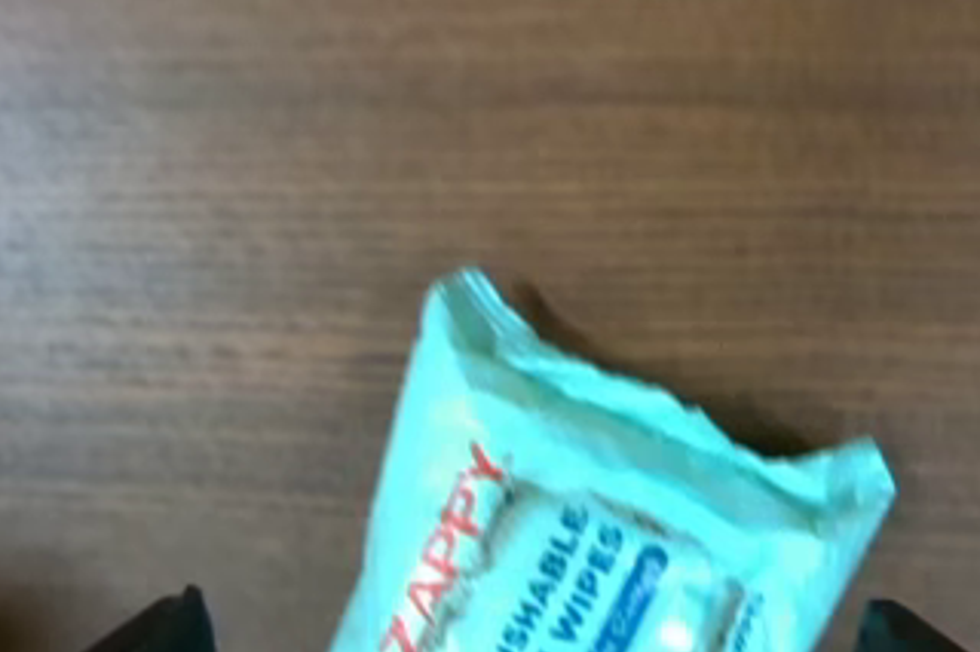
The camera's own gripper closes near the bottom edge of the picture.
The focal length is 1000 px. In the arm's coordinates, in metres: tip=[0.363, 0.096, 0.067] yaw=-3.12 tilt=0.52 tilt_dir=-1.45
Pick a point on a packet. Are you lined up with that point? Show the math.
Packet: at (610, 561)
Where the gripper would land: (547, 554)
Offset right in the picture ~ 0.010 m
Offset up in the picture ~ -0.001 m
Picture right, in the arm's axes = (cos(yaw), sin(yaw)) = (cos(-3.12), sin(-3.12)) = (-1.000, -0.022)
Picture up, in the arm's axes = (-sin(yaw), cos(yaw)) = (0.022, -1.000)
Move = offset right * picture right + offset up * picture up = 0.010 * (-1.000, -0.022) + (-0.001) * (0.022, -1.000) = (-0.010, 0.001) m
New position = tip + move = (0.363, 0.096) + (-0.010, 0.001) = (0.353, 0.097) m
Length of the move = sqrt((-0.010)**2 + 0.001**2) = 0.010 m
Lined up (within 0.02 m)? 0.010 < 0.02, so yes
